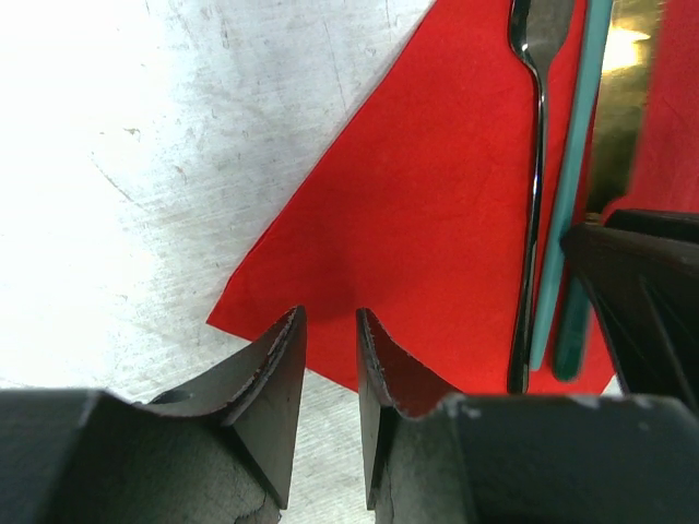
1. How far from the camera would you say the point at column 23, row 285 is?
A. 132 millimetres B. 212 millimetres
A.
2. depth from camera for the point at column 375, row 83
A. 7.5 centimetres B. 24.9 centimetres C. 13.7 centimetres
C.
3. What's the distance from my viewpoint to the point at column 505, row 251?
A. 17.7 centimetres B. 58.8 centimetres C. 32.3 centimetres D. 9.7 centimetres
A.
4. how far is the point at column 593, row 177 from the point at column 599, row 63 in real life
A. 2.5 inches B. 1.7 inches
B.
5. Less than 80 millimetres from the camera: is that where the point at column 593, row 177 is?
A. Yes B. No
B.
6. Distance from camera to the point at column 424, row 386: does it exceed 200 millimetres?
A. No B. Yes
A.
